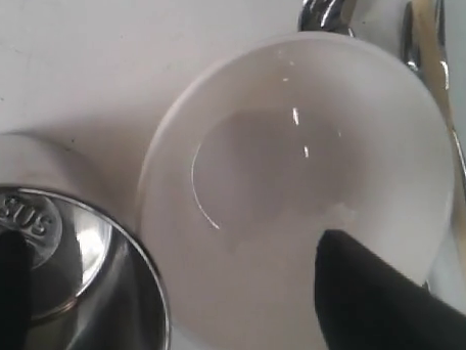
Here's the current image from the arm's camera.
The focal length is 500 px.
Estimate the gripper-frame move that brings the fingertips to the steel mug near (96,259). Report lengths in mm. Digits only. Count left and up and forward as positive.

(30, -48, 73)

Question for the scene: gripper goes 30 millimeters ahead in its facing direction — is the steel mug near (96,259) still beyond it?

yes

